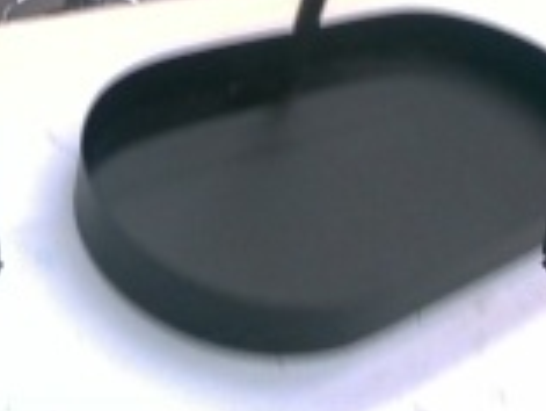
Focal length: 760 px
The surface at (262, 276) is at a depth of 30.2 centimetres.
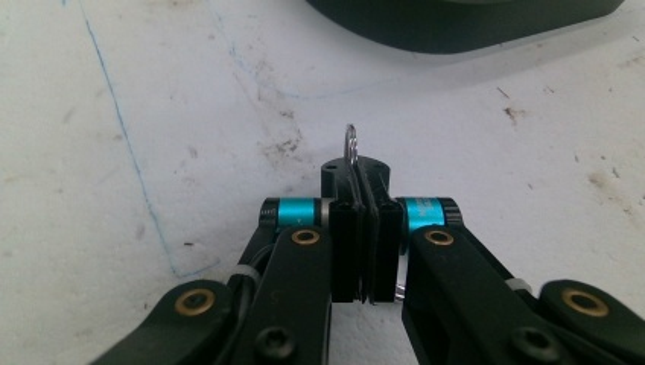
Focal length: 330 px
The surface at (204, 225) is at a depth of 11.0 centimetres.
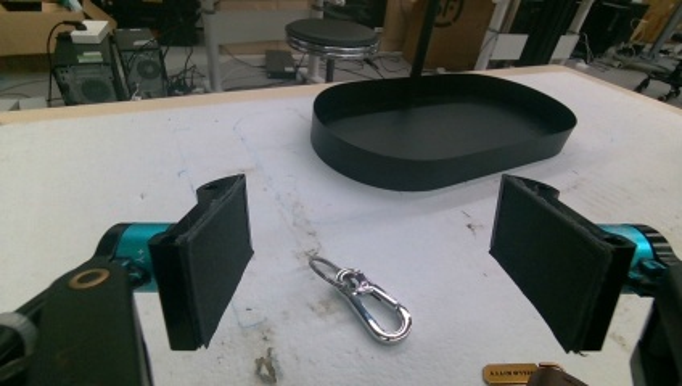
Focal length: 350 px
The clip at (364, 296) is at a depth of 19.4 centimetres.
